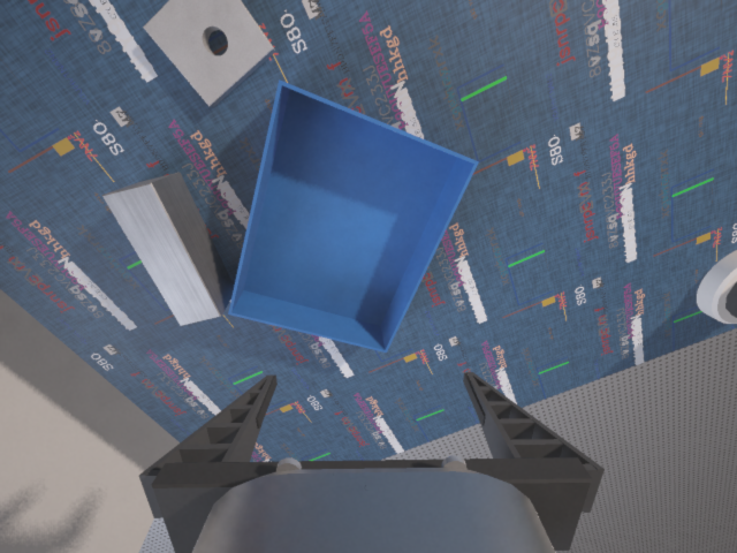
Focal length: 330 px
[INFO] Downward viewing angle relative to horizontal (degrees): 63
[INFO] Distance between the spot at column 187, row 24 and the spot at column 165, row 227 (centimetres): 13.6
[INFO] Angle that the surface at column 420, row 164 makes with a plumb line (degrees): 90
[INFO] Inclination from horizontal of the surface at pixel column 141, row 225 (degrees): 0
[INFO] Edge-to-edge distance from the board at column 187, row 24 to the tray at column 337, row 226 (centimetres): 2.1
